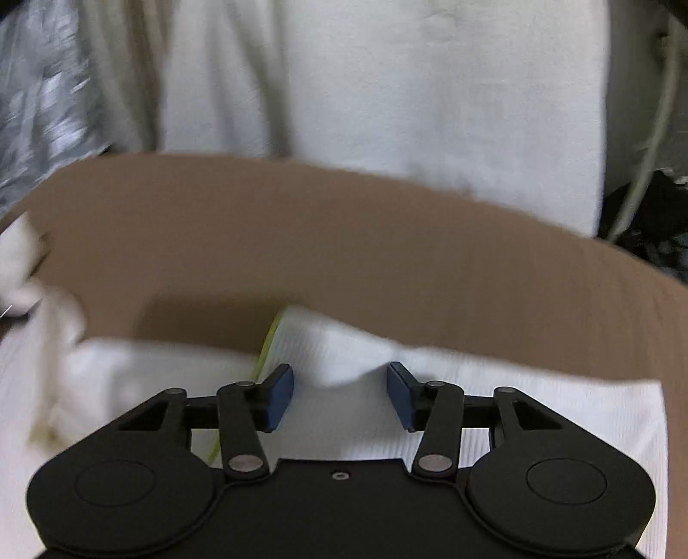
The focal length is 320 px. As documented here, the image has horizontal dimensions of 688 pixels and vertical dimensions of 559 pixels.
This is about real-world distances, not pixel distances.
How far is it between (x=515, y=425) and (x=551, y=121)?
0.417 metres

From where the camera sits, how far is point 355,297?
0.619 ft

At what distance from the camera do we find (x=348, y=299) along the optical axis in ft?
0.617

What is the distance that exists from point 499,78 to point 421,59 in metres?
0.103

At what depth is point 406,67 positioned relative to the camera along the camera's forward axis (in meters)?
0.319

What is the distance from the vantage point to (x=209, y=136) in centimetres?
53.7

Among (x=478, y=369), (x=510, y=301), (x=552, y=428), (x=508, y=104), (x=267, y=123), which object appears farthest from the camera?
(x=267, y=123)

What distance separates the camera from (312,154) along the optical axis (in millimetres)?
402

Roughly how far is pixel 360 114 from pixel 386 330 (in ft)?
1.038

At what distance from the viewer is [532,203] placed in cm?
36.8

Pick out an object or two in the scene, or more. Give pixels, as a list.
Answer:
- white cable (645, 164)

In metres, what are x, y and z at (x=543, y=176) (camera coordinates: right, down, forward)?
(0.279, -0.163, 0.342)

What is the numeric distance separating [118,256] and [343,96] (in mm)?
319

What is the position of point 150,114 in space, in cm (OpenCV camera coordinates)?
(-61.6, -60.1, 78.1)

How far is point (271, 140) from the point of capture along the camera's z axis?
18.69 inches

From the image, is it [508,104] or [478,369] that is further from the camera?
[508,104]

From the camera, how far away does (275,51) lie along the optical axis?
1.120 feet

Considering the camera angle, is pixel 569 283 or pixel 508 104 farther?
pixel 508 104
